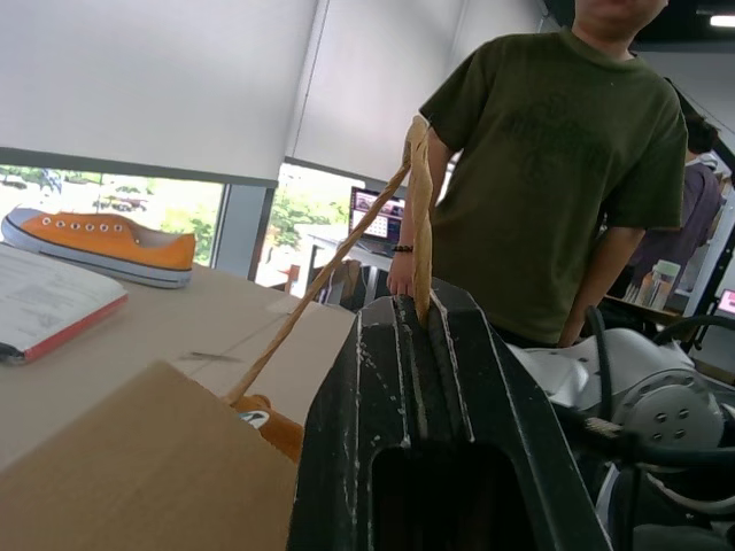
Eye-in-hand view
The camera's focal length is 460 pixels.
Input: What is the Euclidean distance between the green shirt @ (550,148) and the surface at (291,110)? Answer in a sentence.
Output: Going straight from the green shirt @ (550,148) to the surface at (291,110) covers 0.925 metres.
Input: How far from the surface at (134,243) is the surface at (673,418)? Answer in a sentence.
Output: The surface at (673,418) and the surface at (134,243) sit about 0.640 metres from each other.
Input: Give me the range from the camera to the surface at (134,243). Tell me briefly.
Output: The surface at (134,243) sits 0.634 metres from the camera.
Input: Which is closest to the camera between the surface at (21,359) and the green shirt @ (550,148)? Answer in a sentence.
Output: Between the surface at (21,359) and the green shirt @ (550,148), the one more in the foreground is the surface at (21,359).
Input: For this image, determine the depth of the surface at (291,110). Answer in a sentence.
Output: In this image, the depth of the surface at (291,110) is roughly 1.516 metres.
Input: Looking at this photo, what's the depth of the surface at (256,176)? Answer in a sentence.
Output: The distance between the lens and the surface at (256,176) is 1.456 metres.
